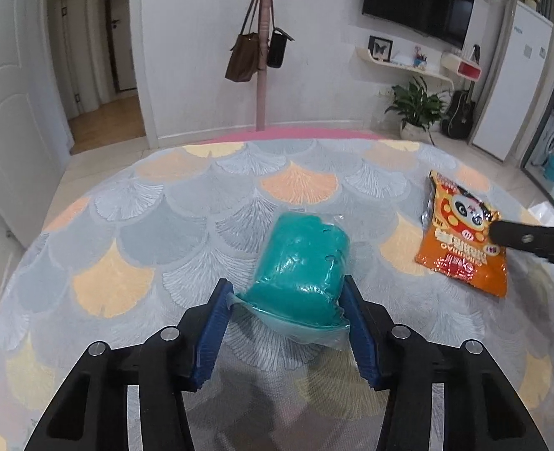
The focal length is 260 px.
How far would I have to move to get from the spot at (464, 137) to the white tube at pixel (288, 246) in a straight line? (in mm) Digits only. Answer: Not visible
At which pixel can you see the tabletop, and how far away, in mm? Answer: (128, 244), 145 mm
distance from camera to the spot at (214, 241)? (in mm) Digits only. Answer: 153
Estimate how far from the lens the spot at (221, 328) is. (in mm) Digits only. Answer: 96
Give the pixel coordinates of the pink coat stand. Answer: (264, 39)
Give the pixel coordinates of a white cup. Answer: Not in this picture
